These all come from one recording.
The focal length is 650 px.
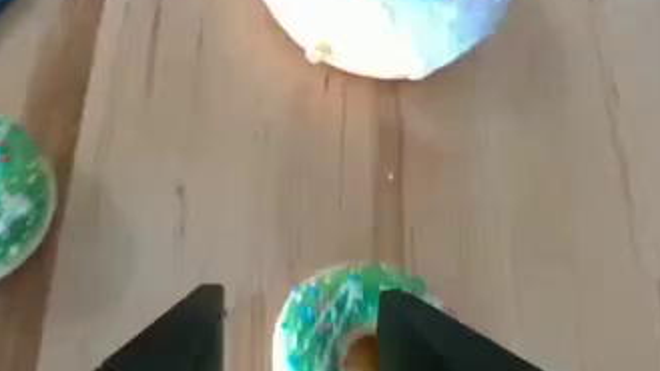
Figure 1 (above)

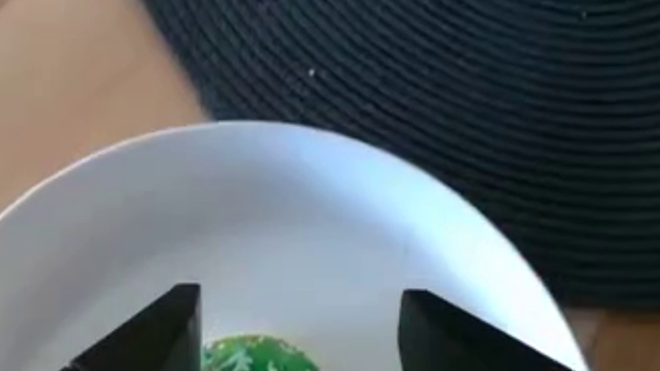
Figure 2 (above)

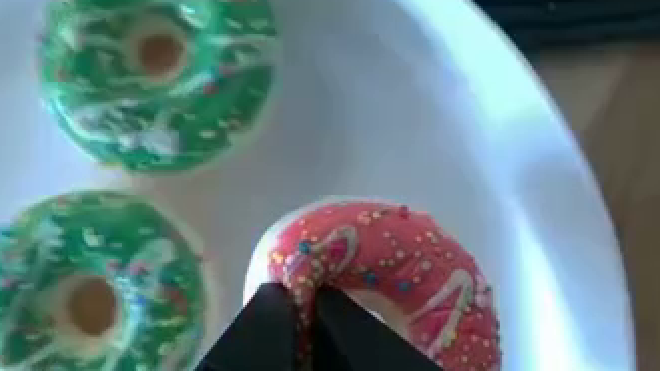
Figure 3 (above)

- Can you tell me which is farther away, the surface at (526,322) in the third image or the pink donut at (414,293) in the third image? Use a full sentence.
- Between the pink donut at (414,293) in the third image and the surface at (526,322) in the third image, the one that lies farther from the camera is the surface at (526,322) in the third image.
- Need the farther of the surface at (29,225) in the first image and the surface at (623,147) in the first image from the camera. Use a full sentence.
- Comparing how far the surface at (29,225) in the first image and the surface at (623,147) in the first image are from the camera, the farther is the surface at (623,147) in the first image.
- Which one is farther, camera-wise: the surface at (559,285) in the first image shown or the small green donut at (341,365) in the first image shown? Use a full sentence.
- Comparing the small green donut at (341,365) in the first image shown and the surface at (559,285) in the first image shown, the more distant object is the surface at (559,285) in the first image shown.
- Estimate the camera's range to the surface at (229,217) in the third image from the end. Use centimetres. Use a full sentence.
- Looking through the camera, the surface at (229,217) in the third image from the end is about 18.4 cm away.
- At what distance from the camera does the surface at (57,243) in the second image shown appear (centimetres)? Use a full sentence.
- As far as I can tell, the surface at (57,243) in the second image shown is 17.6 cm from the camera.
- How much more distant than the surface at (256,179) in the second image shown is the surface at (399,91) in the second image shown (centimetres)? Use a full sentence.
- Along the optical axis, the surface at (399,91) in the second image shown is offset behind the surface at (256,179) in the second image shown by 3.6 cm.
